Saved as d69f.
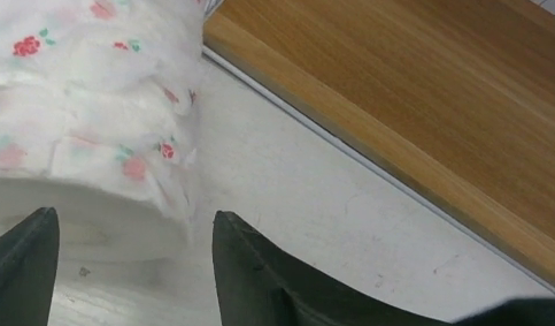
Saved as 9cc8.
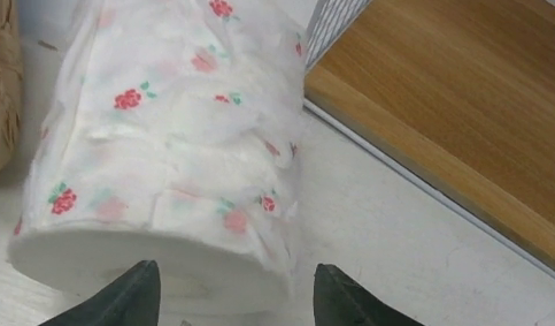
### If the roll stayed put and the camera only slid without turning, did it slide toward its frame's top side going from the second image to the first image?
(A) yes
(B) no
(B)

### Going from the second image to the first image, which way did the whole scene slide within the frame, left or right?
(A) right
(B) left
(B)

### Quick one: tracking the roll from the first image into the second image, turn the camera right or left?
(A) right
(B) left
(A)

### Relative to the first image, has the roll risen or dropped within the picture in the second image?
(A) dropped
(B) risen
(A)

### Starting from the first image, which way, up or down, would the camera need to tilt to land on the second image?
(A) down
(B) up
(B)

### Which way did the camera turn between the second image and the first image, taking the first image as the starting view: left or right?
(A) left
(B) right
(A)

